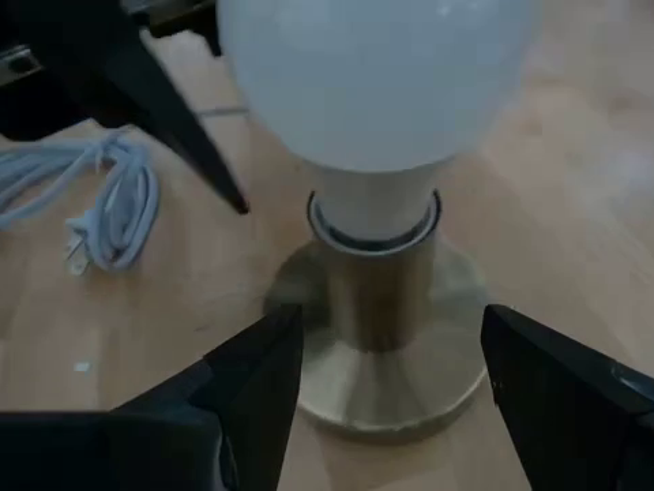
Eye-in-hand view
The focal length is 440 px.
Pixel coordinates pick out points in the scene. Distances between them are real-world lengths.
point (x=564, y=328) ↔ point (x=527, y=75) distance	201 mm.
point (x=564, y=328) z distance from camera	187 mm.
point (x=527, y=75) camera depth	308 mm.
deeper object, point (x=305, y=332) vs point (x=378, y=307)	Point (x=305, y=332).
direct distance point (x=378, y=307)–point (x=243, y=392)	95 mm.
